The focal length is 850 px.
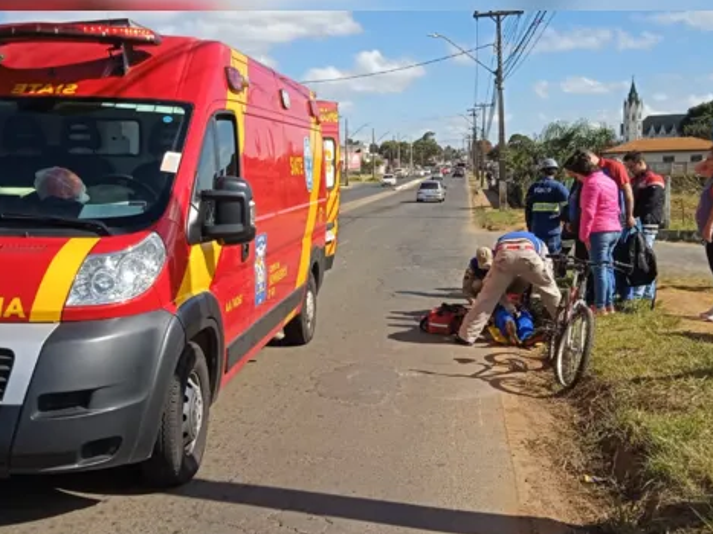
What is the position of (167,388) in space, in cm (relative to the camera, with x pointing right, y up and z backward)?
(-91, -59, -403)

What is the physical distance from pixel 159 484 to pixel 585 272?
12.9 feet

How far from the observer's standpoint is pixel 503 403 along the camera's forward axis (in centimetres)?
637

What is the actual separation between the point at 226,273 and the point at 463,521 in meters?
1.93

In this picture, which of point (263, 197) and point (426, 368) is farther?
point (426, 368)

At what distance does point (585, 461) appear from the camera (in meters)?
5.19

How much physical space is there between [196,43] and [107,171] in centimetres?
102

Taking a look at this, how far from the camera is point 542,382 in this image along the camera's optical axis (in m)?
6.95

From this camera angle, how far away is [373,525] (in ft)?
13.6

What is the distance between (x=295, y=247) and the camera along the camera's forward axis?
286 inches

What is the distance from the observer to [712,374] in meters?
6.49

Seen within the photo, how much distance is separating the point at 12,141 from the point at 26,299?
4.44ft

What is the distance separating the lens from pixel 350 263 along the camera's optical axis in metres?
15.5

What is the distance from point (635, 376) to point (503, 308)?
1849 mm

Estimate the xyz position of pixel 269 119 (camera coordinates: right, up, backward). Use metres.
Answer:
(-0.66, 1.11, -6.37)

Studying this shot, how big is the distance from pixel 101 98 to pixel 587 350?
12.8ft

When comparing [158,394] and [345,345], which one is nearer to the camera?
[158,394]

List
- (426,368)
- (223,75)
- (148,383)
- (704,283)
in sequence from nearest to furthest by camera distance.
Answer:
(148,383) < (223,75) < (426,368) < (704,283)

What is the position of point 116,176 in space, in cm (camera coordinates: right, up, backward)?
(-128, 49, -446)

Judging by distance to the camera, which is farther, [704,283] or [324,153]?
[704,283]

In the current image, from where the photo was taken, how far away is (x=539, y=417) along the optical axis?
6.07 meters

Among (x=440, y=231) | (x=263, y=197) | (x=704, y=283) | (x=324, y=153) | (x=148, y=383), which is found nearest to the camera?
(x=148, y=383)

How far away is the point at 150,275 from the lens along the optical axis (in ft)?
13.1
